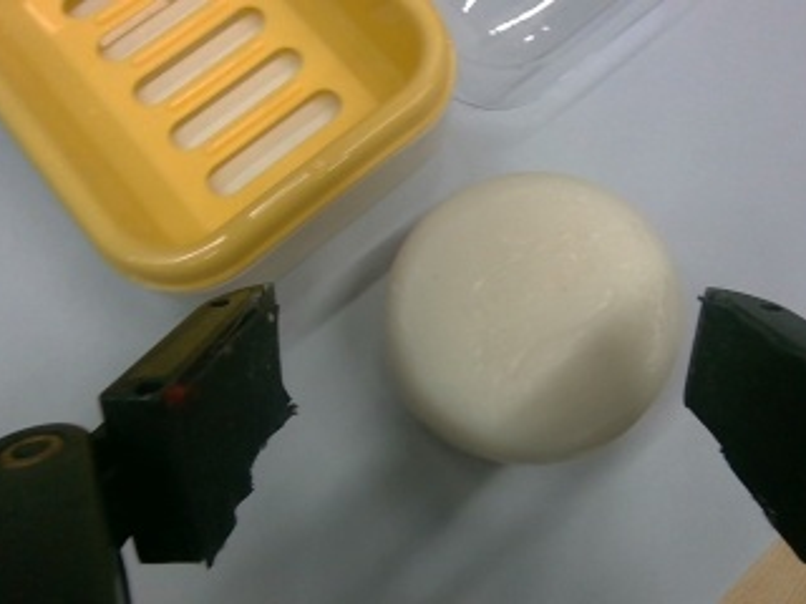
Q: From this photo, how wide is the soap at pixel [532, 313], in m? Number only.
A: 0.061
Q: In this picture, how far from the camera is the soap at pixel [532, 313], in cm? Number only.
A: 11.3
